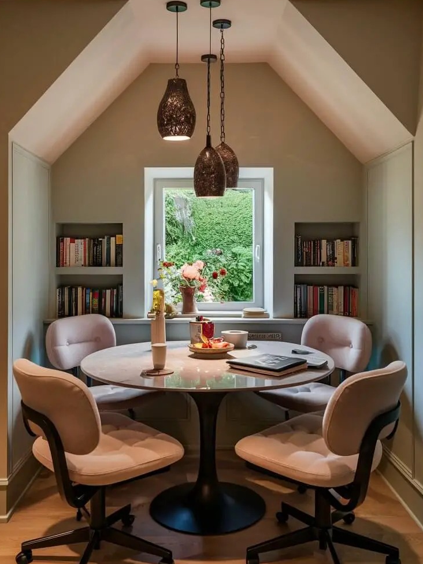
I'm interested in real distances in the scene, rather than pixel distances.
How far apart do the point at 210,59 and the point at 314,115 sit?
76 cm

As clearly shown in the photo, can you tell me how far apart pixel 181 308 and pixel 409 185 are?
173cm

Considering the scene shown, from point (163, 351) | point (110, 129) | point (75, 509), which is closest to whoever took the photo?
point (163, 351)

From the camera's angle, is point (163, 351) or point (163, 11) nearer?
point (163, 351)

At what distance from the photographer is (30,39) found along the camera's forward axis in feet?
9.19

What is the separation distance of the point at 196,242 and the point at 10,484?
2043 mm

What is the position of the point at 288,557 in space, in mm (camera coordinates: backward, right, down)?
(-2410, 335, 1195)

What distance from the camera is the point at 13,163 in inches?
114

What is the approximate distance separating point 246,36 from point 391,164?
1128mm

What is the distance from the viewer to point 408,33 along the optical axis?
282 cm

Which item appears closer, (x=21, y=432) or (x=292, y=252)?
(x=21, y=432)

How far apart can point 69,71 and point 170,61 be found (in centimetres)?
95

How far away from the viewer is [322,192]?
3647 mm

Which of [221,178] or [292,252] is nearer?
[221,178]

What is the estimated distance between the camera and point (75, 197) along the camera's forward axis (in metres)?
3.63

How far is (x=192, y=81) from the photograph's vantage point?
365 centimetres

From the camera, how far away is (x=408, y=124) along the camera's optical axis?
9.19 feet

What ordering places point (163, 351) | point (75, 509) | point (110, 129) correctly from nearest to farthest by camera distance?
1. point (163, 351)
2. point (75, 509)
3. point (110, 129)

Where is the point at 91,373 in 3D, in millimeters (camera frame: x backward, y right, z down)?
(-2367, -513, 392)

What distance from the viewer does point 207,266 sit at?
4.08m

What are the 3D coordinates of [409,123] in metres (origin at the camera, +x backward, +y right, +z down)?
(-2.80, 1.00, -0.80)

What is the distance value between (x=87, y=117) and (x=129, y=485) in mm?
2241

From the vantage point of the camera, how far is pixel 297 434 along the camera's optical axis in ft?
7.83
